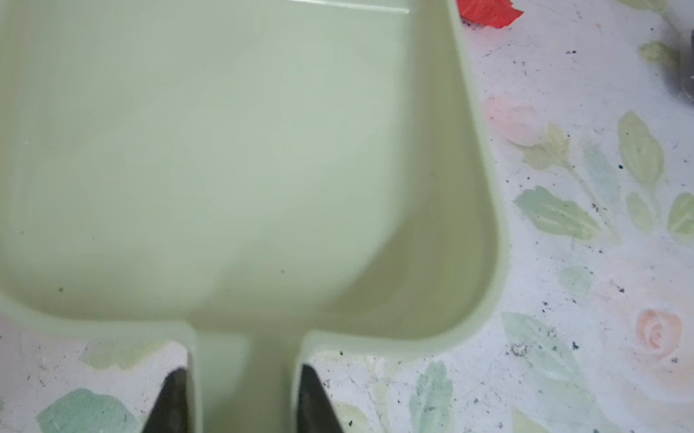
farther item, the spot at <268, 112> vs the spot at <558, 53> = The spot at <558, 53>.
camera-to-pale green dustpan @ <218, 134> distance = 12.1 cm.
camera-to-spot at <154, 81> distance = 11.7 cm.
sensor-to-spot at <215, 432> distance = 8.4 cm.
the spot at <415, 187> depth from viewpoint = 13.5 cm.
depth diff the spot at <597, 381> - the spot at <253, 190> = 18.9 cm.
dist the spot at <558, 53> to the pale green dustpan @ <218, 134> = 32.7 cm.
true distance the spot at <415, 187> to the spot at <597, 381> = 22.6 cm.
